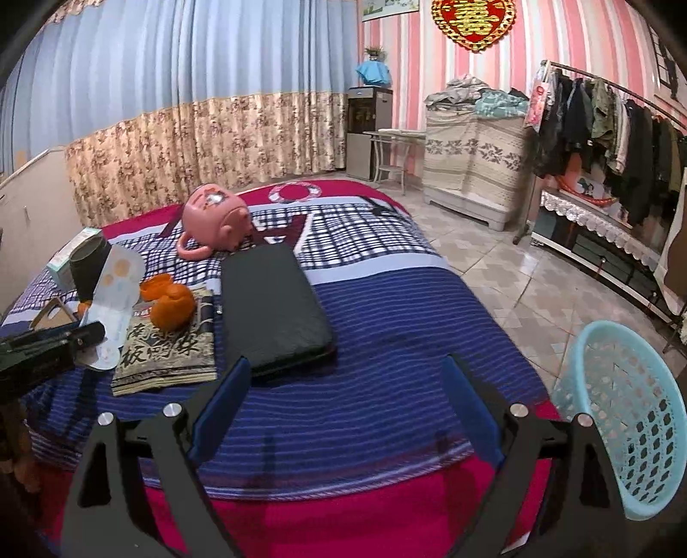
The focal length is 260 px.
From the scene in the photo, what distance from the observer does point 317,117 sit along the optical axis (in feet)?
7.732

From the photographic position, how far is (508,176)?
4.657 feet

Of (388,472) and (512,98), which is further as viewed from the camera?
(512,98)

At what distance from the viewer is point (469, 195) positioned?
66.45 inches

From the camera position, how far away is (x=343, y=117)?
2.496m

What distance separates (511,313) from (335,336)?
105.2 centimetres

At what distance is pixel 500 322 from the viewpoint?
912 millimetres

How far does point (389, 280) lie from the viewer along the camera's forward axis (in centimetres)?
24.5

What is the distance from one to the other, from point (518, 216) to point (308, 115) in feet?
7.157

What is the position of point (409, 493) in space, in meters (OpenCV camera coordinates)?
(0.033, 0.109, 0.100)

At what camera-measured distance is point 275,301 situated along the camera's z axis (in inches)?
8.12

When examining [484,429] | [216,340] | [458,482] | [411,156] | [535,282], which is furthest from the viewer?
[411,156]

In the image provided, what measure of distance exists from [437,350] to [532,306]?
1123 mm

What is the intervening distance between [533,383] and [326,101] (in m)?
2.942

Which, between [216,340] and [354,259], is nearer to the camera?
[216,340]

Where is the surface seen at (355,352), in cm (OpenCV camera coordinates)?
(0.8, 5.1, 18.5)

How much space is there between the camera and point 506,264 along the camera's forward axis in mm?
1280
